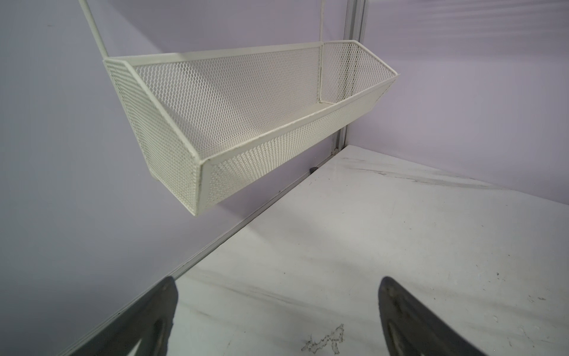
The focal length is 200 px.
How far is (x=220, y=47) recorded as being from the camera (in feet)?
0.85

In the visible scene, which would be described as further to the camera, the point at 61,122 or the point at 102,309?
the point at 102,309

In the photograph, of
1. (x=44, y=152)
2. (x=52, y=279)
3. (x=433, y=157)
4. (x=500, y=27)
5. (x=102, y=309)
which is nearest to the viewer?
(x=44, y=152)

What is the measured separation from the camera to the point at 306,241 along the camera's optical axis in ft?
0.97

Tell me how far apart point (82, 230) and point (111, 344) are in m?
0.22

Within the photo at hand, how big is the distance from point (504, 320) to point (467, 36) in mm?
410

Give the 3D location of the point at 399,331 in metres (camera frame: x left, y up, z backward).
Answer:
(-0.048, -0.059, -0.080)

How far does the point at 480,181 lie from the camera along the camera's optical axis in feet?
1.27

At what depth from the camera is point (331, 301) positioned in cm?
22.6

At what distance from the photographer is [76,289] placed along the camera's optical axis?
0.734ft

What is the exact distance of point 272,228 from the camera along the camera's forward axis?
1.050ft

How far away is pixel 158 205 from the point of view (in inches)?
10.39

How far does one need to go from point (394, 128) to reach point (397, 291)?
496 millimetres

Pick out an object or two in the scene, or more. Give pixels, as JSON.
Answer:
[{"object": "white mesh shelf", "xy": [246, 122]}]

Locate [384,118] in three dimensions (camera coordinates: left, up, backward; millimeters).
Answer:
(-261, 132, -498)

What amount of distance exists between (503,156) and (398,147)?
0.18 m

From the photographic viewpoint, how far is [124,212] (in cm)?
23.8

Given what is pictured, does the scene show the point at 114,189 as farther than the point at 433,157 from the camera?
No
